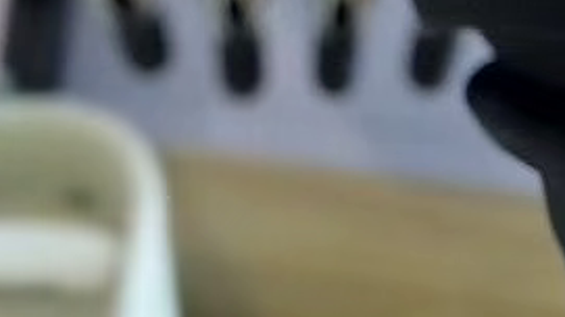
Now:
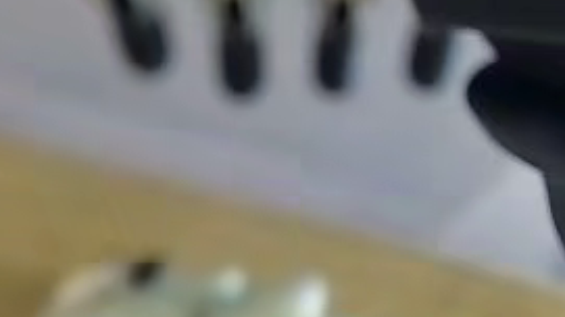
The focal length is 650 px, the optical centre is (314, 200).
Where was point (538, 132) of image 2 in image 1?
on the gripper
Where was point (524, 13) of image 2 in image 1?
on the gripper
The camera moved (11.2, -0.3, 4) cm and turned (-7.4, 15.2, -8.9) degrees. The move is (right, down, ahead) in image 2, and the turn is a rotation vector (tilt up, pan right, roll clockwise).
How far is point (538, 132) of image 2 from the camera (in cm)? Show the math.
Same point in image 1: it moves with the camera, so can't triangulate
Depth by eye ≈ 7.8 cm
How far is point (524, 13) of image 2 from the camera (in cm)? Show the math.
Same point in image 1: it moves with the camera, so can't triangulate
Depth by eye ≈ 6.7 cm
